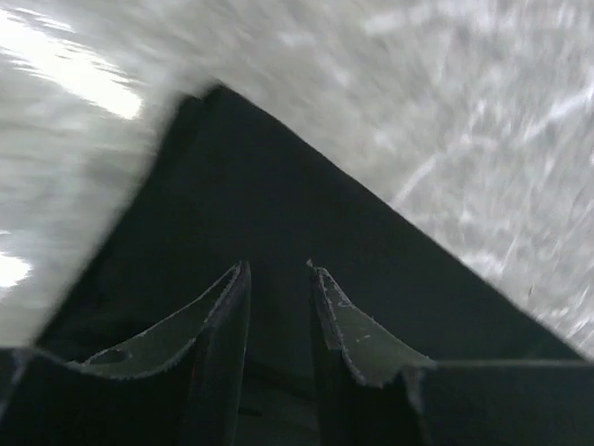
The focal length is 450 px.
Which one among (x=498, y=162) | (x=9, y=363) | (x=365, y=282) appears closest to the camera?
(x=9, y=363)

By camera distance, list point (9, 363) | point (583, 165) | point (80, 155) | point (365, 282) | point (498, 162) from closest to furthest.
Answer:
point (9, 363) → point (80, 155) → point (365, 282) → point (498, 162) → point (583, 165)

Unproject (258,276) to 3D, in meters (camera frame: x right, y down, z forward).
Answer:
(-0.018, 0.025, 0.209)

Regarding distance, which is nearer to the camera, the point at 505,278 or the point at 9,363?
the point at 9,363

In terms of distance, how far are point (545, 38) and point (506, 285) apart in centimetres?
15.3

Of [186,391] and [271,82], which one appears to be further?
[271,82]

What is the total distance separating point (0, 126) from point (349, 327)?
148 millimetres

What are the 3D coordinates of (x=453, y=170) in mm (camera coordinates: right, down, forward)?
(88, -30, 251)

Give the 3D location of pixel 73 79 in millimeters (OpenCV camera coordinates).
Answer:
(-85, -54, 168)

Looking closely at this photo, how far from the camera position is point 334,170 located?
216mm

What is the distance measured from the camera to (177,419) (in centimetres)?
6.4

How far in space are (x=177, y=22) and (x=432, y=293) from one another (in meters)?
0.189

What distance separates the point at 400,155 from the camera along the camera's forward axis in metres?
0.235

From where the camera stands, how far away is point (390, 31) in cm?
22.2

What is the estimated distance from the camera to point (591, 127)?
0.295 meters

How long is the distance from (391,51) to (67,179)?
0.161 meters

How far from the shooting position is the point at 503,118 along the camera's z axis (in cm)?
26.1

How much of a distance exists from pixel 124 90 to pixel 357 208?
11.8cm

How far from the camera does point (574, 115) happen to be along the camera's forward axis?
287 mm

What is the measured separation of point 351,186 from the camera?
0.221 metres

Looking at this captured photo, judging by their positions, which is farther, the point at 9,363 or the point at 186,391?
the point at 186,391

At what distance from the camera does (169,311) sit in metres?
0.194

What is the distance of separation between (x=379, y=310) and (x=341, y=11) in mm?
151
